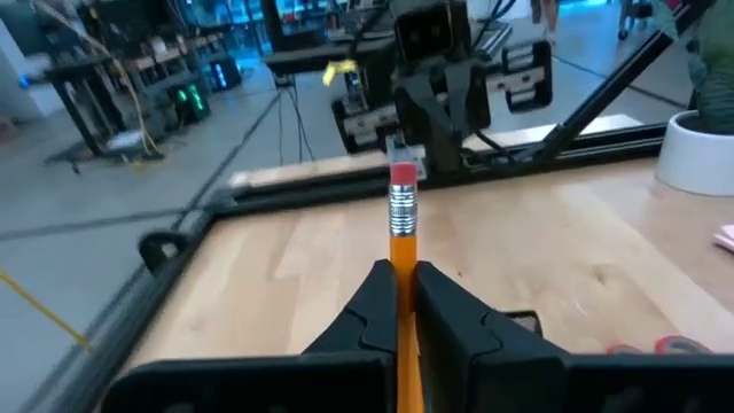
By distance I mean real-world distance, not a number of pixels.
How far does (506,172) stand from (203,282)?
43.2 cm

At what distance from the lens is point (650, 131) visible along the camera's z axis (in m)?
0.558

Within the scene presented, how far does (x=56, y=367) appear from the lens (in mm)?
1430

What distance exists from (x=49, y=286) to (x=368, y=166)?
2.172m

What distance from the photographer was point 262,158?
2999 mm

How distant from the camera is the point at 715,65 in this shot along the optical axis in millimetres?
385

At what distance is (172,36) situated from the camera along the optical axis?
3.951 m

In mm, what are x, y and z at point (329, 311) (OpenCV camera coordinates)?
(-40, 101, 371)

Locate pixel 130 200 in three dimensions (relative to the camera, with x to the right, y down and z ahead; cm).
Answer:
(-176.3, -7.7, 270.6)

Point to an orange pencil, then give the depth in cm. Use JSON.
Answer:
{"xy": [400, 248], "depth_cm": 9.9}

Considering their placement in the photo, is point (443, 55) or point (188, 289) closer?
point (443, 55)

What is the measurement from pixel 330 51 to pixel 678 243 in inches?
34.93

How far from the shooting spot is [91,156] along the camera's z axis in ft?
11.861

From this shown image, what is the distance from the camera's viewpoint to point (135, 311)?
398 millimetres

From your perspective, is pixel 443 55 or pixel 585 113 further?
pixel 585 113

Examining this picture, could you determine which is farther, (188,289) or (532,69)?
(188,289)

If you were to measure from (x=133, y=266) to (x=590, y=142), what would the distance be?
2166mm

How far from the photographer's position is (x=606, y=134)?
0.571 metres
